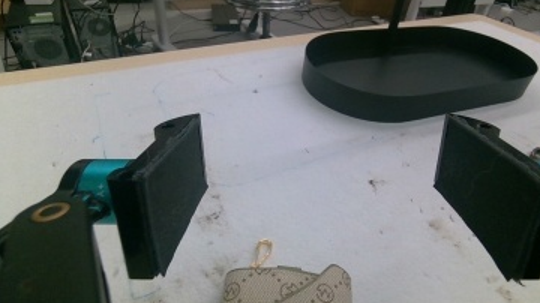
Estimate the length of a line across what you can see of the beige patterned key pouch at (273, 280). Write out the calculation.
Physical size ~ 6.1 cm
Edges: (225, 280), (350, 280)
Apparent size = 350 - 225 = 125 px
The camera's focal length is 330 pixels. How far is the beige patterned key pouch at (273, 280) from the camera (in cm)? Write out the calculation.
Depth = focal length * physical size / apparent size = 330 * 6.1 / 125 = 16.1 cm
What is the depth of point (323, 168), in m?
0.26
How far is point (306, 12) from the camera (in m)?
2.61
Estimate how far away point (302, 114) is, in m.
0.31
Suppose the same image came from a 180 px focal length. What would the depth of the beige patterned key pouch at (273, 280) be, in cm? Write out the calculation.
Depth = focal length * physical size / apparent size = 180 * 6.1 / 125 = 8.8 cm
